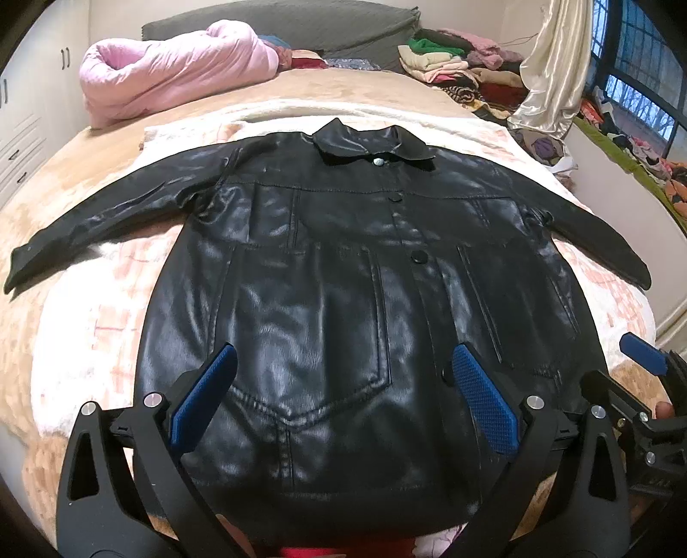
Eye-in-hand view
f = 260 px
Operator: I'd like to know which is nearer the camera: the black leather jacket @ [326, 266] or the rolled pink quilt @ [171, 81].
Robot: The black leather jacket is the nearer one.
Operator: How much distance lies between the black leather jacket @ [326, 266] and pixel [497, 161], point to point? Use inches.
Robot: That's roughly 20.4 inches.
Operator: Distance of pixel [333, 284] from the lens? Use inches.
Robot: Approximately 8.1 inches.
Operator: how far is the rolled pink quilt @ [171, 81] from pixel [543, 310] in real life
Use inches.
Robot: Looks like 45.5 inches.
